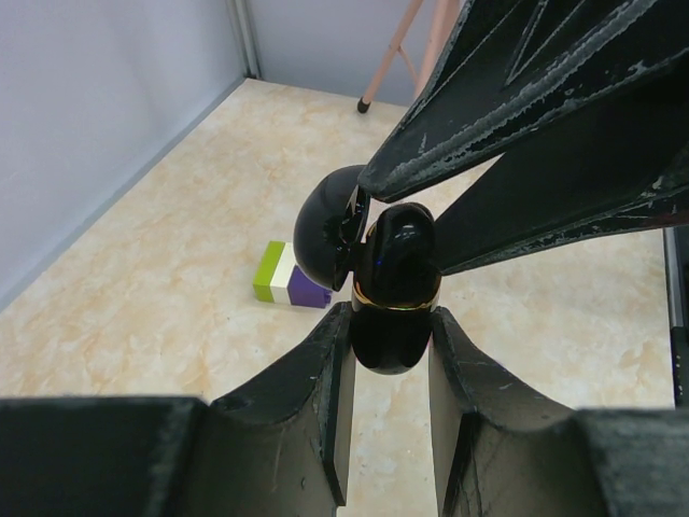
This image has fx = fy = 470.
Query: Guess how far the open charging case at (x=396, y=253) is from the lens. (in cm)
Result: 11.1 cm
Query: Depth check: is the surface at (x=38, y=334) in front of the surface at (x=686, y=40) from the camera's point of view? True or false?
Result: False
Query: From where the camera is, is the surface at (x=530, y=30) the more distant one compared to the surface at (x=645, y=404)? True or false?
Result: False
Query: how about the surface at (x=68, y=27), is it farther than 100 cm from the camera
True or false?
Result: False
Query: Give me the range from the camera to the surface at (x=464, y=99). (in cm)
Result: 9.6 cm
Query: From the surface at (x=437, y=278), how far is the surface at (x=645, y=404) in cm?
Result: 42.3 cm
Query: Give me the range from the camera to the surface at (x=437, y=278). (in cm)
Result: 11.6 cm
